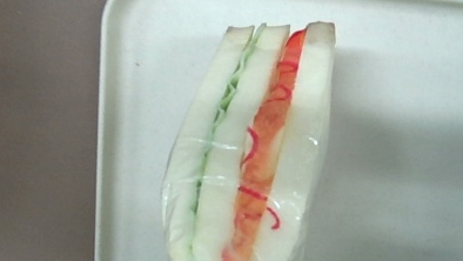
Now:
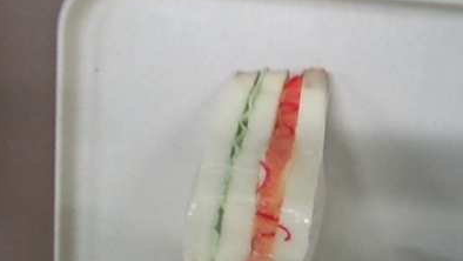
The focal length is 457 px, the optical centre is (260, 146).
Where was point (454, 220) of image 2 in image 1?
out of view
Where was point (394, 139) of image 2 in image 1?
[430, 134]
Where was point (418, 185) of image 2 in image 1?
[452, 178]
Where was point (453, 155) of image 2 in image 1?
out of view
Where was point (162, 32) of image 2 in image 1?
[204, 28]
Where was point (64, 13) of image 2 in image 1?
[107, 9]
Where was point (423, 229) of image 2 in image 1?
[455, 220]
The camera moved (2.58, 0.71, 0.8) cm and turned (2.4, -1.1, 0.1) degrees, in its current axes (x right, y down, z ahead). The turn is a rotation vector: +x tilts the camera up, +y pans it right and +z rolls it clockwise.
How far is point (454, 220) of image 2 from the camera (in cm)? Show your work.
Same point in image 1: out of view, so can't triangulate
Depth by eye ≈ 22.5 cm
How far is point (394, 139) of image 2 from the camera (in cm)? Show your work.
Same point in image 1: (430, 134)
Lens distortion: small
With the camera's turn undone = (430, 134) rotated by (-2.4, 1.1, -0.1) degrees = (440, 153)
Parallax in x = 440 - 394 = 46 px
Pixels from centre = 440 - 260 = 180 px
Depth = (focal length × move right - pixels from centre × move ahead) / parallax = (457 × 2.58 - 180 × 0.8) / 46 = (1179.06 - 144) / 46 = 1035.06 / 46 = 22.5 cm
